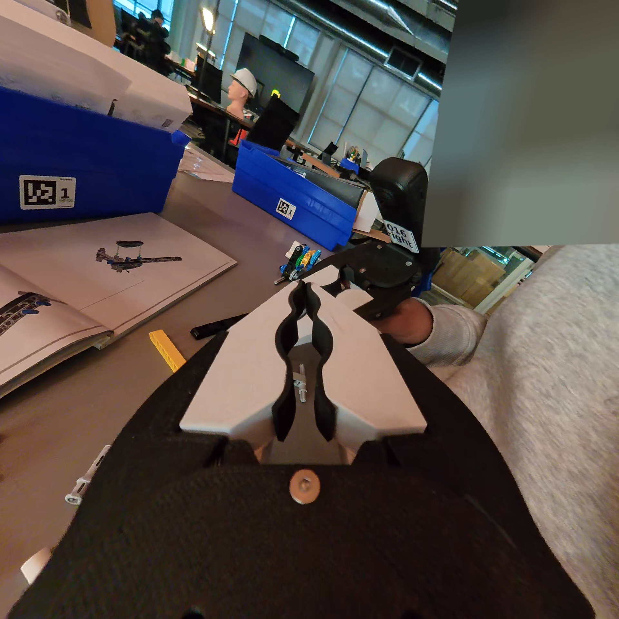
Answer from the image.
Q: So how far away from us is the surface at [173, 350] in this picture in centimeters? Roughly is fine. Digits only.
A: 19
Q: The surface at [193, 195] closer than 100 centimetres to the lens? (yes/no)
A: yes
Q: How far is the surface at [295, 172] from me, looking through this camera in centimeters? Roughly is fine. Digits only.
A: 52
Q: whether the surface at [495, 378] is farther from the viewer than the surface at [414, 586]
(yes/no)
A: yes
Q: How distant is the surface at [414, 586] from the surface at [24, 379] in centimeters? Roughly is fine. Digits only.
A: 18
